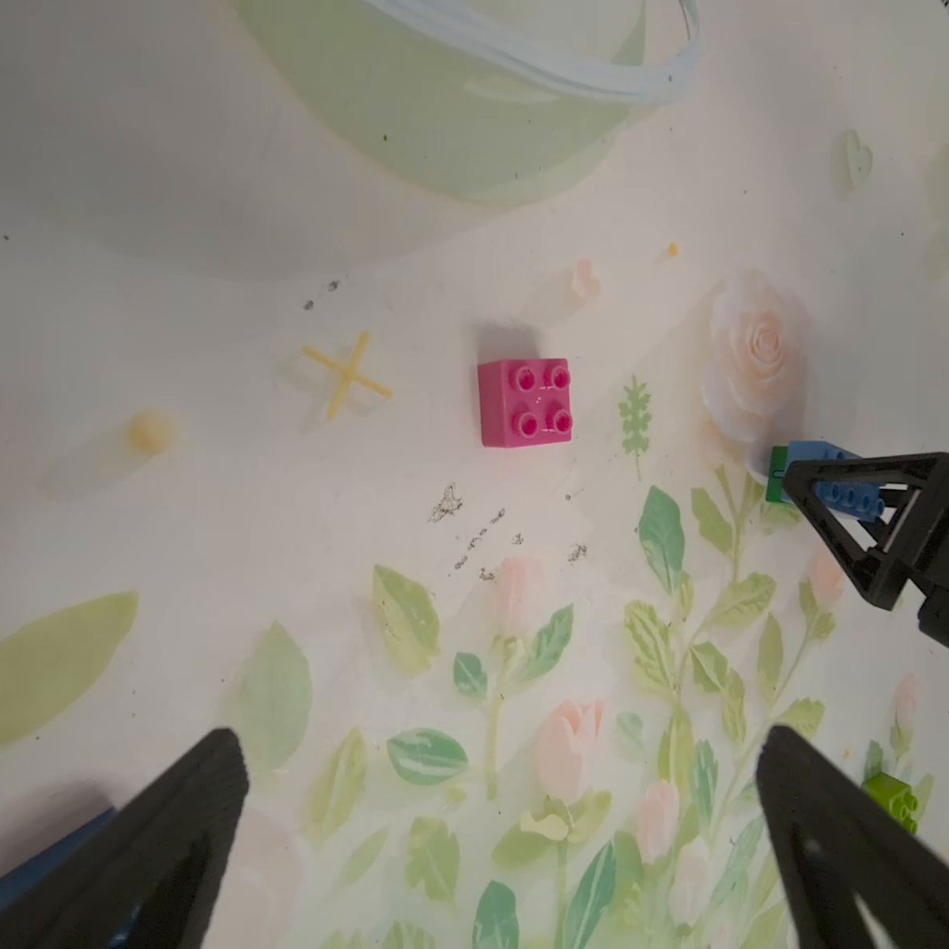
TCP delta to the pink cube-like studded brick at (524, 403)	0.7 centimetres to the right, 1.4 centimetres up and 12.9 centimetres forward
